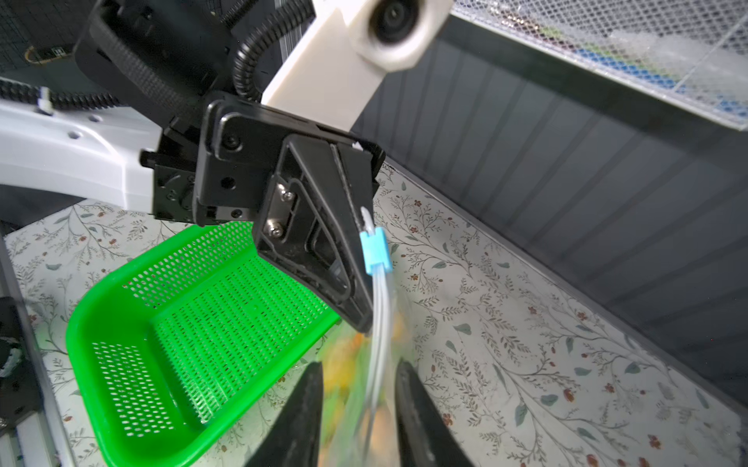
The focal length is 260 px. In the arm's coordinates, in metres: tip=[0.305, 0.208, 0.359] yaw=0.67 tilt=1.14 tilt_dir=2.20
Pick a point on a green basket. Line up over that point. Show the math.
Green basket: pixel (196, 325)
Spot straight below the gripper: (338, 431)
Error right in the picture ≈ -0.238 m
Error up in the picture ≈ 0.133 m
Picture right, in the arm's axes = (cos(yaw), sin(yaw)) = (cos(0.67), sin(0.67)) = (0.784, 0.621)
Picture up, in the arm's axes = (-sin(yaw), cos(yaw)) = (-0.621, 0.784)
Move = error right × picture right + error up × picture up = -0.238 × (0.784, 0.621) + 0.133 × (-0.621, 0.784) = (-0.269, -0.044) m
Target = tip + move = (0.305, 0.208) + (-0.269, -0.044) = (0.036, 0.164) m
Length of the move = √((-0.269)² + (-0.044)²) = 0.273 m
Lined up before the move (within 0.02 m)? 0.273 ≥ 0.02, so no
